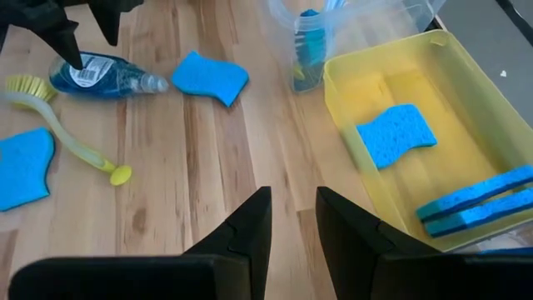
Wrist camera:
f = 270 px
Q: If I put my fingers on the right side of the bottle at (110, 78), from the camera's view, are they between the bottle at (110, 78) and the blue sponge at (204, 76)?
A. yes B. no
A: A
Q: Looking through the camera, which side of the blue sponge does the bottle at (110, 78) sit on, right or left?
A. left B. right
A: A
